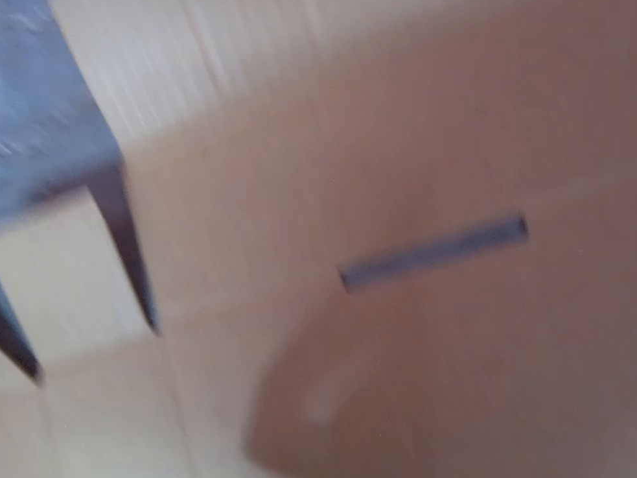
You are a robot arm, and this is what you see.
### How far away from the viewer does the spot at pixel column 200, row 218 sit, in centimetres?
11.7cm

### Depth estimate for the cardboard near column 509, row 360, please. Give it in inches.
4.2in

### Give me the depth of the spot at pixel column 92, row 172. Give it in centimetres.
12.2cm

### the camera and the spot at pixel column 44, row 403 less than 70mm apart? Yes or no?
no

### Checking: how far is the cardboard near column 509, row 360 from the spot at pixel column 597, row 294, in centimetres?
2.2cm

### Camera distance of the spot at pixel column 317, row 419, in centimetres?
11.1cm

